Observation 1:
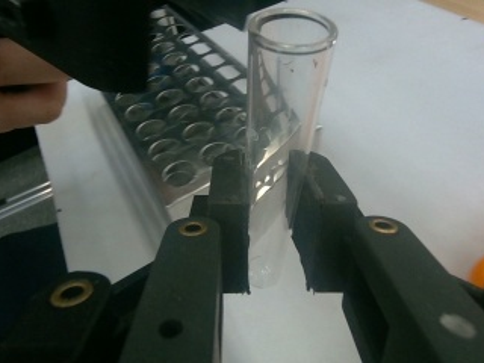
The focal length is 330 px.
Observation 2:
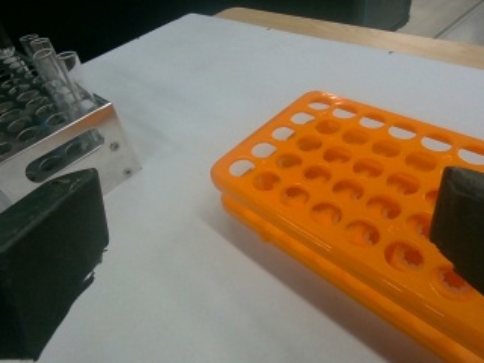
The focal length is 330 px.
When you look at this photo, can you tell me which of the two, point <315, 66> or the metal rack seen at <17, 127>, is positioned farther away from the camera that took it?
point <315, 66>
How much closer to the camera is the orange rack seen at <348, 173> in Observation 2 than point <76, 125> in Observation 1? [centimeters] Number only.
14.2
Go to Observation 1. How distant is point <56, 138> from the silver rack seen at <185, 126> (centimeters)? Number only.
20.0
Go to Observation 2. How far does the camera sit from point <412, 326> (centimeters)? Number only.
15.8
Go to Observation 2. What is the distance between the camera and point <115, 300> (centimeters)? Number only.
21.9
